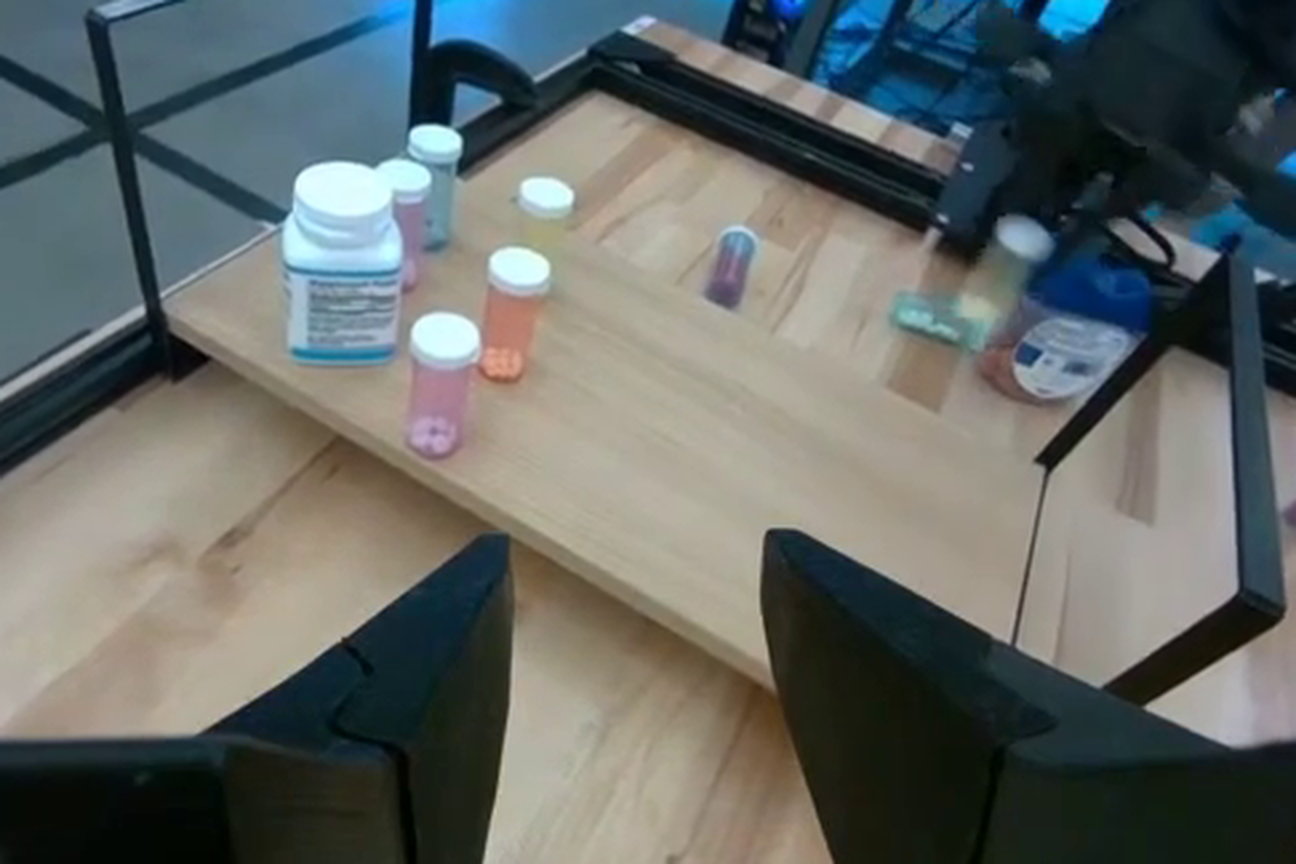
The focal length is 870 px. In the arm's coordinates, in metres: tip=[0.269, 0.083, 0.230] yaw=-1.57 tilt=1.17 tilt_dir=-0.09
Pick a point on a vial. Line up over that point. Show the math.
Vial: at (516, 292)
Going straight down, the gripper lands: below the image
Gap right in the image ≈ -0.003 m
Gap up in the image ≈ 0.238 m
Image right, in the arm's axes = (cos(yaw), sin(yaw)) = (cos(-1.57), sin(-1.57)) = (0.001, -1.000)
Image up, in the arm's axes = (-sin(yaw), cos(yaw)) = (1.000, 0.001)
Move = gap right × image right + gap up × image up = -0.003 × (0.001, -1.000) + 0.238 × (1.000, 0.001) = (0.238, 0.003) m
Target = tip + move = (0.269, 0.083) + (0.238, 0.003) = (0.507, 0.086) m
Distance to move = √(0.238² + 0.003²) = 0.238 m
Lined up before the move (within 0.02 m)? 0.238 ≥ 0.02, so no
